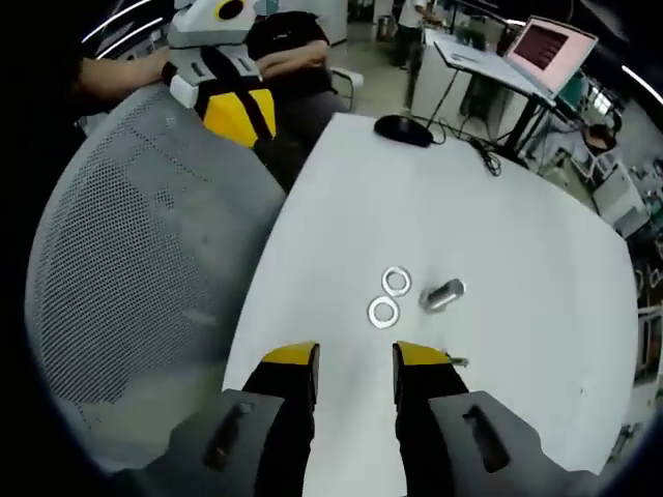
| the washer at pixel (383, 299) - width (inches) | 1.3 |
| distance between the black mouse at pixel (399, 128) and the washer at pixel (383, 299) (inches) | 11.9 |
| the black mouse/the washer at pixel (383, 299) farther from lens | black mouse |
